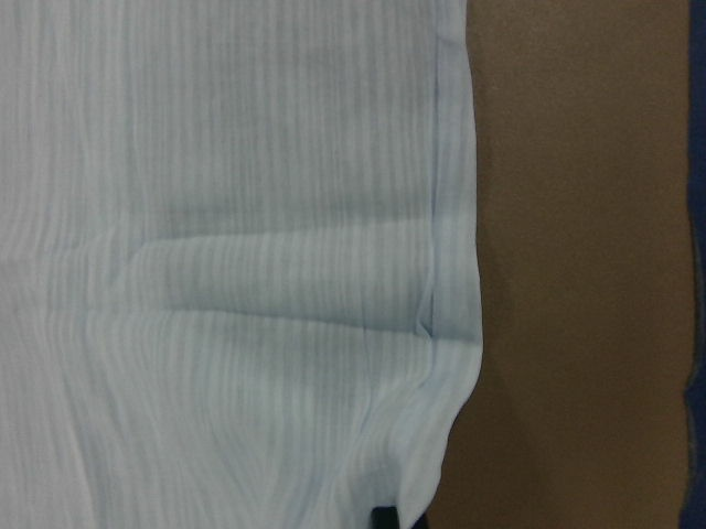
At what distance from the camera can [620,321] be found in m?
0.177

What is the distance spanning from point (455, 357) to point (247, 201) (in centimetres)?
9.5

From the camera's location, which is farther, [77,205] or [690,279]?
[77,205]

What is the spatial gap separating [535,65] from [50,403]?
0.728ft

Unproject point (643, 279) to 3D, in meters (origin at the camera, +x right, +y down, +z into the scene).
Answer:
(0.100, 0.006, 0.176)

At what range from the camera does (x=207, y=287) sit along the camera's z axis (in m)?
0.192

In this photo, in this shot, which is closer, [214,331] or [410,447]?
[410,447]

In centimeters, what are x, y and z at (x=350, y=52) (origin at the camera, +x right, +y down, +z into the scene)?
(-0.2, -7.8, 18.9)

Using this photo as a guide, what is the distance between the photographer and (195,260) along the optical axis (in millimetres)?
193

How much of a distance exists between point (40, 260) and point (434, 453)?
0.540ft

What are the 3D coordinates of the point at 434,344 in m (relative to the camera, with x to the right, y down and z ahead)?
(0.028, 0.029, 0.181)

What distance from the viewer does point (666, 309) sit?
0.575 ft

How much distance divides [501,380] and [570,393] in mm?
24

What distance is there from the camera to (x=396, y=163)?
0.609 feet

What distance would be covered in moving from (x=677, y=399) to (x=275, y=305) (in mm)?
144

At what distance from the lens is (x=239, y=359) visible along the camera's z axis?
18.9 cm

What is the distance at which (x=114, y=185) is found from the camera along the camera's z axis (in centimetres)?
19.7

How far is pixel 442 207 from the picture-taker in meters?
0.182

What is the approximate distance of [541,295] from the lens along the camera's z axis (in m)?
0.180

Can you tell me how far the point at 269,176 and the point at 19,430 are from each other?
0.139 m
